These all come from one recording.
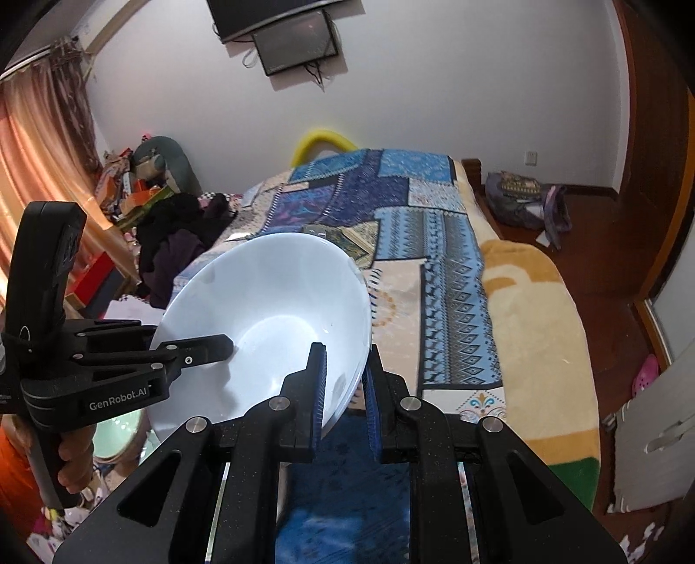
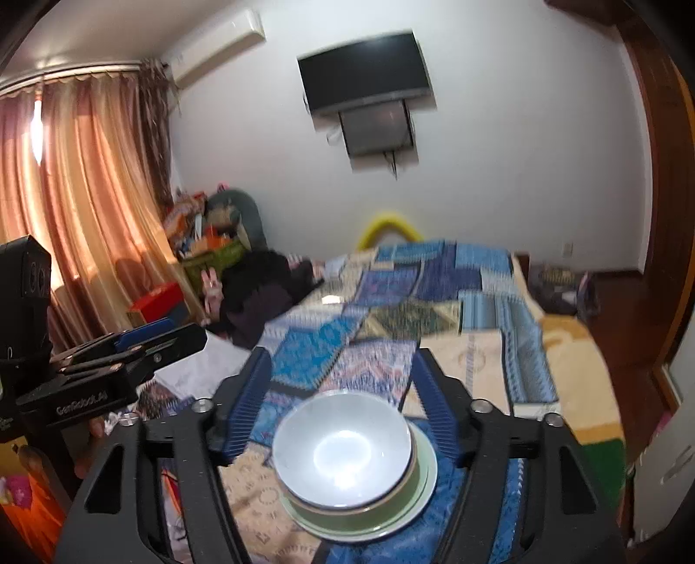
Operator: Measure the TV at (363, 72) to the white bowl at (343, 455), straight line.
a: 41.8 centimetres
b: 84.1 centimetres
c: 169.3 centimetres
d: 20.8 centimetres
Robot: c
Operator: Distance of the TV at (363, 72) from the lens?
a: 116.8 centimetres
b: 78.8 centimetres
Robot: a
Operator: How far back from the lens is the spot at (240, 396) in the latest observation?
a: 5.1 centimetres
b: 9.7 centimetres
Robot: b
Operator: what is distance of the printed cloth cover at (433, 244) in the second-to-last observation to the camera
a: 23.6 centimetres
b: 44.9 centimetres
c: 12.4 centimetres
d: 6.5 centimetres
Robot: b
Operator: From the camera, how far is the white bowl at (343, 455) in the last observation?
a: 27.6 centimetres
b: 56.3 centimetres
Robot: a
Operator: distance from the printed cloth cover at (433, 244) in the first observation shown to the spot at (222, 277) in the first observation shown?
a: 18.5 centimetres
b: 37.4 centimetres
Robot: b
